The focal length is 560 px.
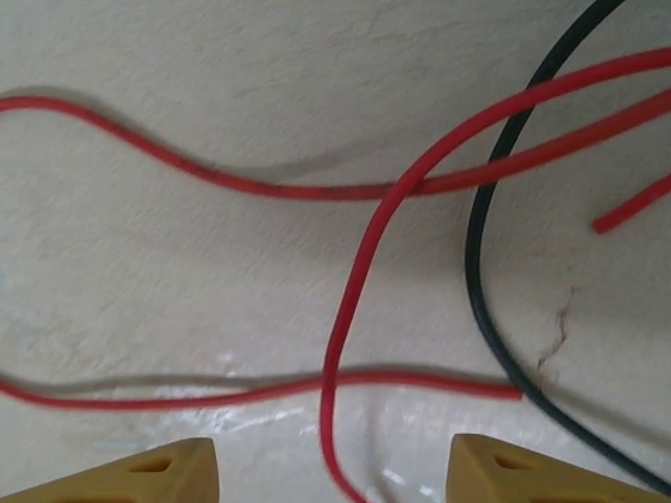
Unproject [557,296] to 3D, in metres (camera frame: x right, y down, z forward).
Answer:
(0.048, 0.010, 0.120)

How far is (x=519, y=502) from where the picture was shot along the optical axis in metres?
0.069

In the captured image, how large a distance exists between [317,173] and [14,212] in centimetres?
9.2

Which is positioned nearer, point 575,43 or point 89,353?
point 575,43

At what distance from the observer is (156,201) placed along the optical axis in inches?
5.63

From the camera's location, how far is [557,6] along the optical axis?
10.8cm

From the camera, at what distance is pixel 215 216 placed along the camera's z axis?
139 mm

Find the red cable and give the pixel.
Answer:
(396, 188)

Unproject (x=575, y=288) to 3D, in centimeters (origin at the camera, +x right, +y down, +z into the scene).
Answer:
(5.1, 0.8, 11.8)

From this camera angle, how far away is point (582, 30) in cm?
10.7

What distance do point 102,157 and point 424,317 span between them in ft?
0.303

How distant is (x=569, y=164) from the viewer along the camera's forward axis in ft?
0.373

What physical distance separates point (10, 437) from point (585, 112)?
191 millimetres

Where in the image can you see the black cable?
(473, 250)

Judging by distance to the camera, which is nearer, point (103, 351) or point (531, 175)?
point (531, 175)

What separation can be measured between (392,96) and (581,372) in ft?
0.239

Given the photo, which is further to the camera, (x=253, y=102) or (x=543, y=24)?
(x=253, y=102)

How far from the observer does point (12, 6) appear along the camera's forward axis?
0.143 m

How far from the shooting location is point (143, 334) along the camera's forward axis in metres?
0.153
